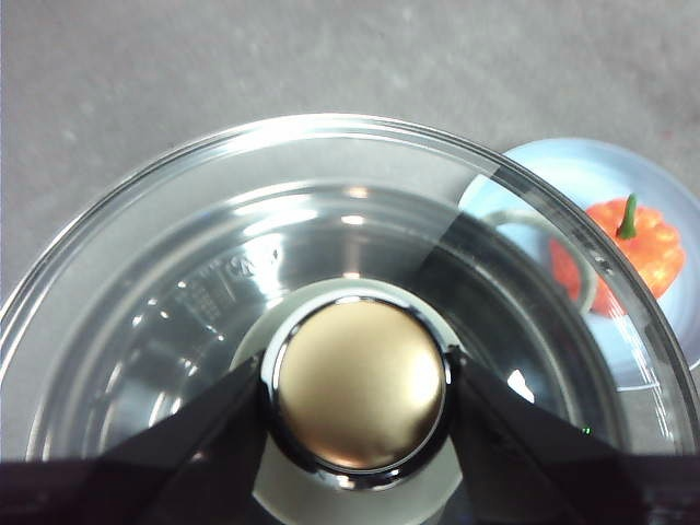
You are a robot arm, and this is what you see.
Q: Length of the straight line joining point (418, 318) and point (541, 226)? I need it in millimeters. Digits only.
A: 97
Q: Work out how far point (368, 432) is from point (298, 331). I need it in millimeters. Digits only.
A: 26
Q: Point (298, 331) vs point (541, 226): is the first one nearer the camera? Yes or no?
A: yes
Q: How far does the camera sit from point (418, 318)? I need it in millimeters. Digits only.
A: 113
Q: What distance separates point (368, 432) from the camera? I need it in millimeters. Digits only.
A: 104
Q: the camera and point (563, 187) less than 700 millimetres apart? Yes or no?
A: yes
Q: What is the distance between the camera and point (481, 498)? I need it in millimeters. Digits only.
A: 100
